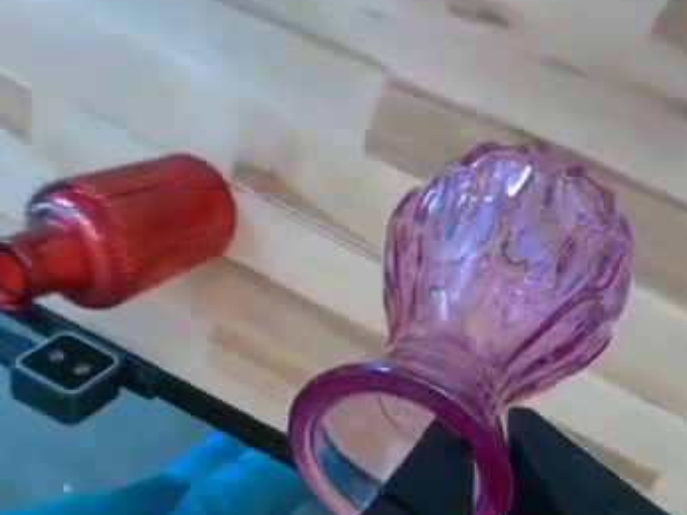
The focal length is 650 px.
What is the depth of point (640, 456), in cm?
34.8
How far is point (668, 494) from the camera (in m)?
0.352
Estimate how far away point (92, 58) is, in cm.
34.2
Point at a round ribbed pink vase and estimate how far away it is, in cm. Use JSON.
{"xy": [507, 257], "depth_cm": 13.1}
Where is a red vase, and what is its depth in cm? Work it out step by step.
Pixel: (128, 221)
Endpoints: (87, 174), (119, 303)
Size in pixels = sqrt((119 - 87)^2 + (303 - 174)^2) = 133 px
Real size ≈ 5.9 cm
Distance from the camera = focal length * real size / size in pixels = 650 * 5.9 / 133 = 28.8 cm
